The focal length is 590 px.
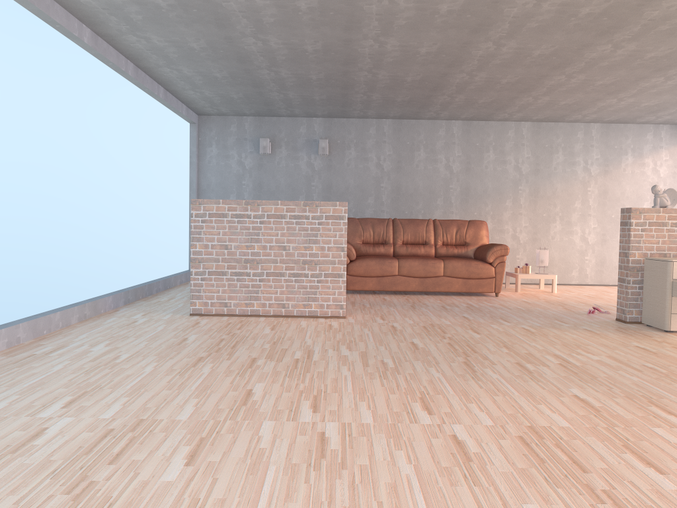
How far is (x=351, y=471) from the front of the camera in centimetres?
201

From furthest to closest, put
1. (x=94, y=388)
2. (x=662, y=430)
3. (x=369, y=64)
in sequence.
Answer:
(x=369, y=64)
(x=94, y=388)
(x=662, y=430)

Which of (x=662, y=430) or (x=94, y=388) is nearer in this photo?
(x=662, y=430)

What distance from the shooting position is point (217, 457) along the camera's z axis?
82.9 inches

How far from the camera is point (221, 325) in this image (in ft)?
15.9

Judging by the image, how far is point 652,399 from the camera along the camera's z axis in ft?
9.61

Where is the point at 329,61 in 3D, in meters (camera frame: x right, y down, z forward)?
(-0.09, -1.91, 5.81)

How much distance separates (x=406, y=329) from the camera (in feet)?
15.9

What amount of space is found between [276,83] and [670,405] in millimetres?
5311

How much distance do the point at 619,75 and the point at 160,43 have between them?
15.3ft

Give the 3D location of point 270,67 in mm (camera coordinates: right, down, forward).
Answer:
(-702, -1935, 6075)

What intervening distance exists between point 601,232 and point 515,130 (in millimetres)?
2047

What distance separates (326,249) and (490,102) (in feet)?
11.8

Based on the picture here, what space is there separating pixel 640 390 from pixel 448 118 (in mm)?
6270

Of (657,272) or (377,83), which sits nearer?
(657,272)

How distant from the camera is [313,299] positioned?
5.32m

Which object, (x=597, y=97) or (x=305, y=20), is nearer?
(x=305, y=20)

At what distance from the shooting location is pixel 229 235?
529cm

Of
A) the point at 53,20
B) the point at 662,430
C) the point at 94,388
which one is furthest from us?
the point at 53,20

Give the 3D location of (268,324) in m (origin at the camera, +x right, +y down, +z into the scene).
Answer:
(-0.59, 0.59, 4.94)

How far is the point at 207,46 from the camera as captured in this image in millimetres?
5410

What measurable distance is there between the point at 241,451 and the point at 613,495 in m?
1.27

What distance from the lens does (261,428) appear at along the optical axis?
241 cm
